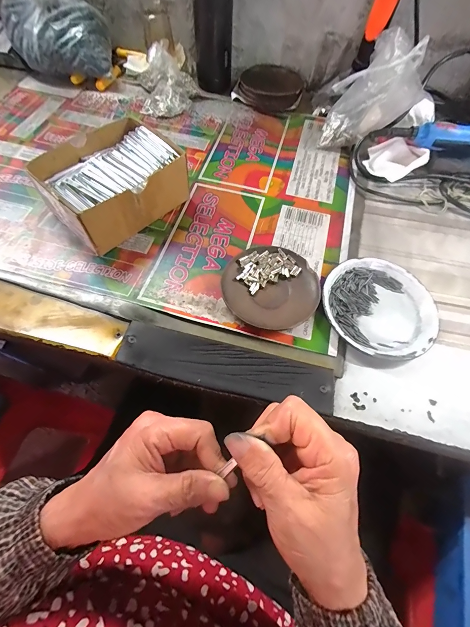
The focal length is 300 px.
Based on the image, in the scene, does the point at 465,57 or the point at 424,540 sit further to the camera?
the point at 465,57

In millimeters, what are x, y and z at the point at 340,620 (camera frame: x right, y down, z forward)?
(61, 177, 173)

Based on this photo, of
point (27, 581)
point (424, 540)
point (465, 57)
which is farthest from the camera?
point (465, 57)

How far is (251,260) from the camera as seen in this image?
37.1 cm

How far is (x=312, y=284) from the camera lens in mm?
359

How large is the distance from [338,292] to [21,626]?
398mm

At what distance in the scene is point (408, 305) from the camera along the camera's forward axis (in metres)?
0.36

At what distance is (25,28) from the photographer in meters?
0.50

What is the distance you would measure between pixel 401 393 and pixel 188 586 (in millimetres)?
283

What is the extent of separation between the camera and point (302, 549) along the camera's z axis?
0.16 metres

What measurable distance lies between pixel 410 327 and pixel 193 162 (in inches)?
15.47

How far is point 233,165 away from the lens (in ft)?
1.57

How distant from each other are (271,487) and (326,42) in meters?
0.68

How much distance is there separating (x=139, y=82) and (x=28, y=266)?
434 millimetres

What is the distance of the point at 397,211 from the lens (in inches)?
17.64

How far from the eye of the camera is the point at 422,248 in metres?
0.41

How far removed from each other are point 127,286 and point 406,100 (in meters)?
0.49

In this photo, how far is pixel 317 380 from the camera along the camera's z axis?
310 mm

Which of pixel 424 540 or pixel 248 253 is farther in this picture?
pixel 424 540

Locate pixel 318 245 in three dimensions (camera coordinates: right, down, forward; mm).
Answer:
(114, -92, 406)

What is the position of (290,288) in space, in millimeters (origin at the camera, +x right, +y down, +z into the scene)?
(67, -30, 361)

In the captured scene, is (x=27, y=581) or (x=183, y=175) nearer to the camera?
(x=27, y=581)

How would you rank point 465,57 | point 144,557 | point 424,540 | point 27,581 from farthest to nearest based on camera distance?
point 465,57, point 424,540, point 144,557, point 27,581
